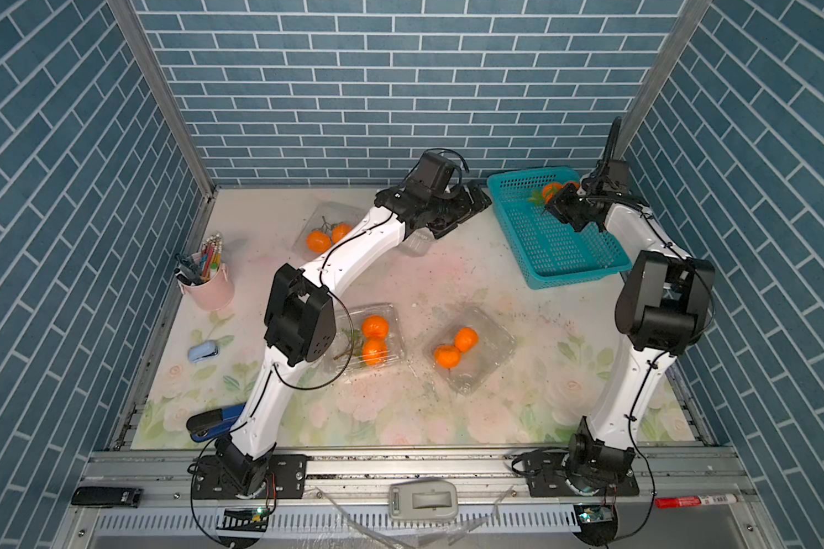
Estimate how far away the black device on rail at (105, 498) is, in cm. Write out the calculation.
Edge pixels: (71, 498), (139, 498)
Physical span: about 11.2 cm
Span in the image = 139 - 71 = 68 px
Focal length: about 410 px
Depth = focal length * physical span / span in the image = 410 * 11.2 / 68 = 67.5 cm
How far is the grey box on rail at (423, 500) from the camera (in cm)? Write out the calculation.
Edge pixels: (388, 500), (458, 500)
Physical span: about 11.9 cm
Span in the image = 458 - 388 = 70 px
Depth = focal length * physical span / span in the image = 410 * 11.9 / 70 = 69.7 cm
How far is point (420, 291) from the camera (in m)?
1.015
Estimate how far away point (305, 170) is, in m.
1.226
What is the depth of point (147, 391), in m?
0.867
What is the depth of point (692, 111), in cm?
88.3
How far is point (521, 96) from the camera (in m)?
1.039
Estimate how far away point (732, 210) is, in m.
0.780
